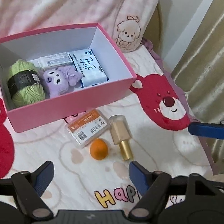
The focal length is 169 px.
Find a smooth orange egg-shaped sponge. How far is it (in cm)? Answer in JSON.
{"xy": [99, 149], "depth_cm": 35.2}
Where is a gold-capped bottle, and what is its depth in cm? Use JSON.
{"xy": [121, 136], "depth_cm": 38.3}
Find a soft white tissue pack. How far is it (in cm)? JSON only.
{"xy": [91, 69], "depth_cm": 44.5}
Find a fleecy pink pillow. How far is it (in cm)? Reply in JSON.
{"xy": [43, 10], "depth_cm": 33.7}
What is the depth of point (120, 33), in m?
0.463
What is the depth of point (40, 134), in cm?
36.3
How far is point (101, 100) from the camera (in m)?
0.398
